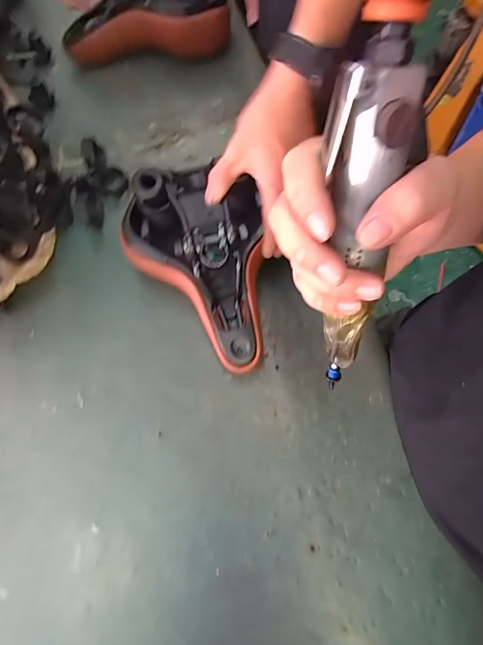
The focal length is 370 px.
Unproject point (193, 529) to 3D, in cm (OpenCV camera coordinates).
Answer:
(-4.6, 21.7, 37.2)

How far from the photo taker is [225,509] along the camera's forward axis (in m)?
0.375

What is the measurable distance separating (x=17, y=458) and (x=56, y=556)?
0.110m

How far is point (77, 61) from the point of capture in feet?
1.992

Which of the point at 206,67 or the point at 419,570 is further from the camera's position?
the point at 206,67

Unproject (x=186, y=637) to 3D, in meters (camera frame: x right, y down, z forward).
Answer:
(-0.050, 0.305, 0.338)

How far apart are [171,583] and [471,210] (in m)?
0.448

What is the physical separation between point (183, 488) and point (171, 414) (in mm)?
81

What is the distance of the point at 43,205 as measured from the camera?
0.512 m

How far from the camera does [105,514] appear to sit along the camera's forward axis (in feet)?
1.256

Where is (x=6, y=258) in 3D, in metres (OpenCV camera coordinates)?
(-0.285, -0.073, 0.491)

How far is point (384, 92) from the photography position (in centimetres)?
16.9

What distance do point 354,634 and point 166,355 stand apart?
1.133ft

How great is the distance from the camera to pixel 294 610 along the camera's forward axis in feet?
1.105

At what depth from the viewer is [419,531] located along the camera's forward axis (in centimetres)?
35.0

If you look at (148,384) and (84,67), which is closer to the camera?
(148,384)

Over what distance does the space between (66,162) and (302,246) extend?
491mm

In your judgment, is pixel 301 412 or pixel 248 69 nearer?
pixel 301 412

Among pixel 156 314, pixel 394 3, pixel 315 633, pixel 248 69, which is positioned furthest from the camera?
pixel 248 69

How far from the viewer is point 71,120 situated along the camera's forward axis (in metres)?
0.589

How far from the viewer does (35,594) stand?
0.361m

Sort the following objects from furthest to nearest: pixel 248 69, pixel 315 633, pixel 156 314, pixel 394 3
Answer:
pixel 248 69 → pixel 156 314 → pixel 315 633 → pixel 394 3

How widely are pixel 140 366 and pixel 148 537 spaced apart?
18.2 centimetres
